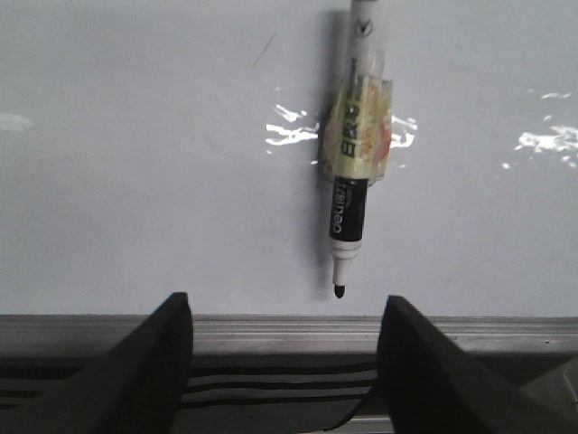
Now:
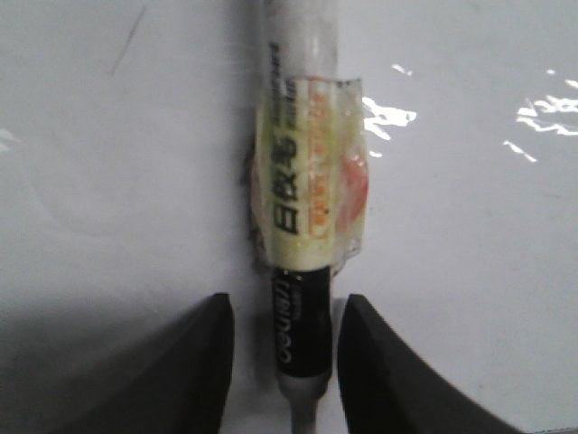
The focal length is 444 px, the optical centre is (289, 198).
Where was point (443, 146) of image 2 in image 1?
[435, 126]
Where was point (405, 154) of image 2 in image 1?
[412, 128]
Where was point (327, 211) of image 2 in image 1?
[370, 146]
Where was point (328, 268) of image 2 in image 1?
[367, 179]
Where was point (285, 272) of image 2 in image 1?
[344, 179]
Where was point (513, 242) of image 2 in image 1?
[472, 190]
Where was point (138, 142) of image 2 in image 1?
[262, 106]
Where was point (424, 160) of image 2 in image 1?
[422, 133]
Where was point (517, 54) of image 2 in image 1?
[481, 76]
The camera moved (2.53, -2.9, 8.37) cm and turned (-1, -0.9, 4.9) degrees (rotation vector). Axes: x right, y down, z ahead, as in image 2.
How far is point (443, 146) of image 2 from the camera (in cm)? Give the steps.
Match in image 1: (435, 126)
Lens distortion: small
Without the rotation = (435, 126) rotated by (1, 0.9, -4.9) degrees = (436, 105)
Shift in y = 105 - 146 = -41 px
Pixels from centre = 105 - 198 = -93 px
Depth = (focal length * move down - pixels from centre * move ahead) / shift = (444 * (-2.9) - (-93) * 8.37) / (-41) = (-1287.6 - (-778.41)) / (-41) = -509.19 / (-41) = 12.4 cm
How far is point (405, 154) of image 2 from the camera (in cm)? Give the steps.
Match in image 1: (412, 128)
Lens distortion: small
Without the rotation = (412, 128) rotated by (1, 0.9, -4.9) degrees = (413, 109)
Shift in y = 109 - 154 = -45 px
Pixels from centre = 109 - 198 = -89 px
Depth = (focal length * move down - pixels from centre * move ahead) / shift = (444 * (-2.9) - (-89) * 8.37) / (-45) = (-1287.6 - (-744.93)) / (-45) = -542.67 / (-45) = 12.1 cm
